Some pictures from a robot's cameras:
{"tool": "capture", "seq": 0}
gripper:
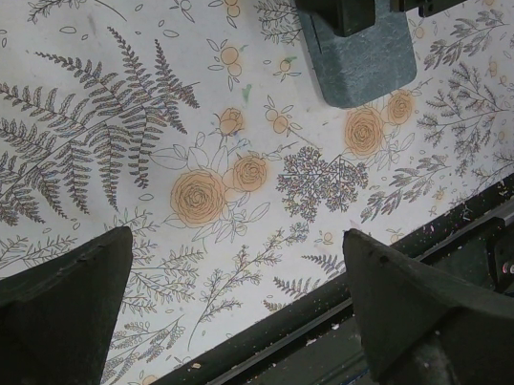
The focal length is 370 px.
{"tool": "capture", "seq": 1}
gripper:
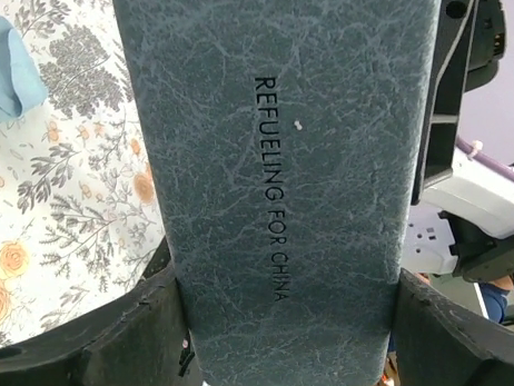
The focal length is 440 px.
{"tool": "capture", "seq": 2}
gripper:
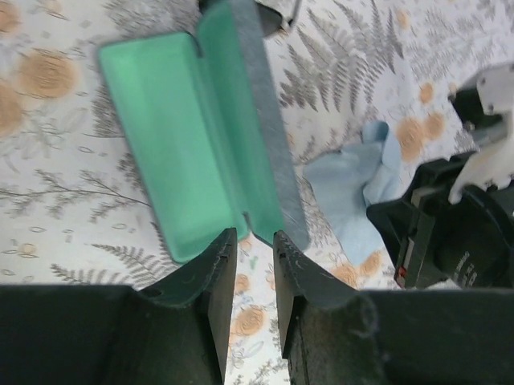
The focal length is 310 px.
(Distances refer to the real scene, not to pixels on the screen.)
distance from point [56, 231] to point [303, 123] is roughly 8 inches
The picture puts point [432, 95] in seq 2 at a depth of 14 inches.
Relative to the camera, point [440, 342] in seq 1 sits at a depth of 4 inches.
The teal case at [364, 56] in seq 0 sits 10 inches from the camera.
